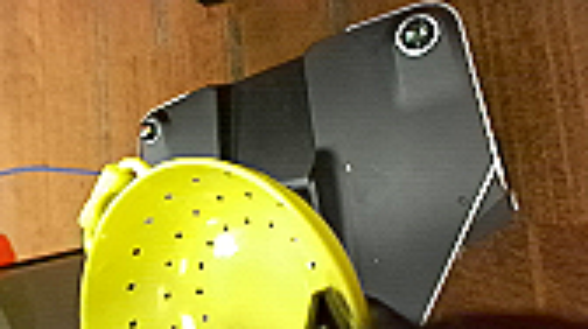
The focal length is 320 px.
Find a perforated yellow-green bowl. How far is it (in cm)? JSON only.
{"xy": [215, 253], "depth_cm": 16.1}
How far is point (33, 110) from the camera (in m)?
1.409
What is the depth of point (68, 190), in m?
1.288
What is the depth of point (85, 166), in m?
1.243
